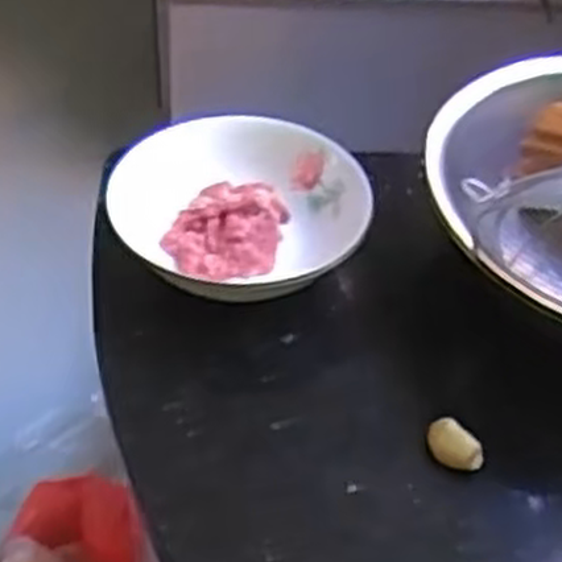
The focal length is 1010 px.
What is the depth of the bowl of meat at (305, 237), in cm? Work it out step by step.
Edges: (104, 207), (374, 207)
Real size ≈ 18.4 cm
Size in pixels = 374 - 104 = 270 px
Depth = focal length × real size / size in pixels = 1010 × 18.4 / 270 = 68.8 cm
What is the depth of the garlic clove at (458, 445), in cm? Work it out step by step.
Edges: (426, 446), (482, 446)
Real size ≈ 3.2 cm
Size in pixels = 482 - 426 = 56 px
Depth = focal length × real size / size in pixels = 1010 × 3.2 / 56 = 57.7 cm
